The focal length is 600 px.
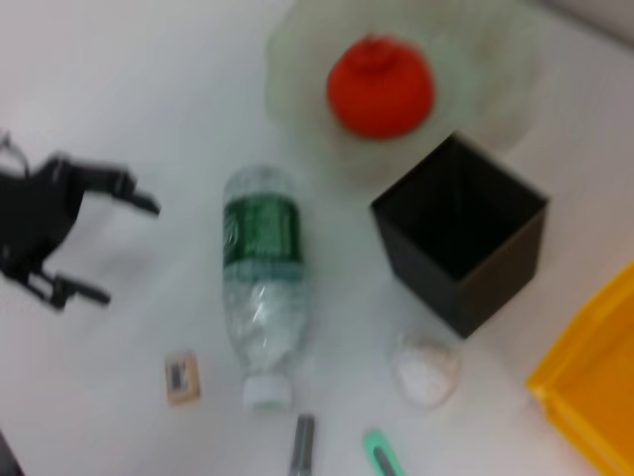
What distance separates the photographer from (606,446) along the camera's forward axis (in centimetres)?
30.9

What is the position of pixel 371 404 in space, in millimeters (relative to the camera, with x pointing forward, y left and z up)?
(407, -33, -111)

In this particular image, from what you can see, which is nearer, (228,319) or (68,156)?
(228,319)

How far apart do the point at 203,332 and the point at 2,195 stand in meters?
0.17

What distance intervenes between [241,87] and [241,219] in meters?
0.19

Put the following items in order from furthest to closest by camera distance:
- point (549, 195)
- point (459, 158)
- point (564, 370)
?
point (549, 195) → point (459, 158) → point (564, 370)

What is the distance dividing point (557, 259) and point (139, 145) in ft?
1.26

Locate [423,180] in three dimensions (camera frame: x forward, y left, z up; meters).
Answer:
(0.373, -0.062, 0.036)

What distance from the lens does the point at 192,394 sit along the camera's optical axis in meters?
0.43

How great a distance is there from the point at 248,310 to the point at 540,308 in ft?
0.65

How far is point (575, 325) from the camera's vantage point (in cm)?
30.0

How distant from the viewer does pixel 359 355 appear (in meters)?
0.42

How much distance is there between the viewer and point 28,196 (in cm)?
39.6

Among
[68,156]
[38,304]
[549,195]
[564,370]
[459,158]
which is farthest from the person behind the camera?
[68,156]

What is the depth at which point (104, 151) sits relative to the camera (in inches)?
22.70

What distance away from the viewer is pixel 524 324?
0.41 m

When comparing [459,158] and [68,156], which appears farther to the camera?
[68,156]

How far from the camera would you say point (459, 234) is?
0.44 m

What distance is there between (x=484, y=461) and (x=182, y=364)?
0.22 meters

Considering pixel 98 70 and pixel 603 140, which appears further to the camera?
pixel 98 70

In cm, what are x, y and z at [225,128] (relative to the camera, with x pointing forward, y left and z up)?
(55.4, 9.1, 10.3)

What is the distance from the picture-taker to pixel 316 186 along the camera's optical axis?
0.50 meters

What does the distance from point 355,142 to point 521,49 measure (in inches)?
5.78
